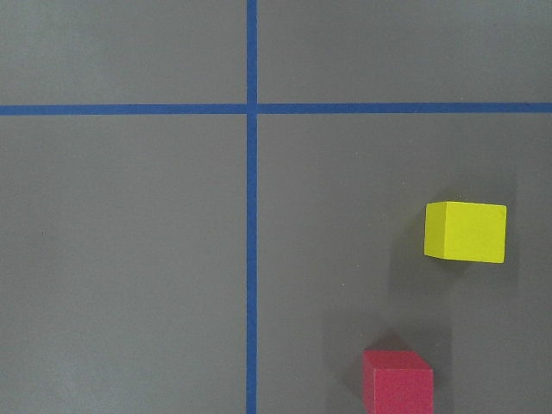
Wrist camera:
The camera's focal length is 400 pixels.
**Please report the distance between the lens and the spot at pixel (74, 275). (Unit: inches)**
15.7 in

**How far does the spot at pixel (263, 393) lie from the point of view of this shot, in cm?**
39.0 cm

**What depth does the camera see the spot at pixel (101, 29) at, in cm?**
40.2 cm

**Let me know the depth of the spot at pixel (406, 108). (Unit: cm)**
39.1 cm

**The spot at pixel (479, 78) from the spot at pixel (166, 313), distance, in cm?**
38.3 cm

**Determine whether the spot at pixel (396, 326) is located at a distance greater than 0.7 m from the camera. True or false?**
false

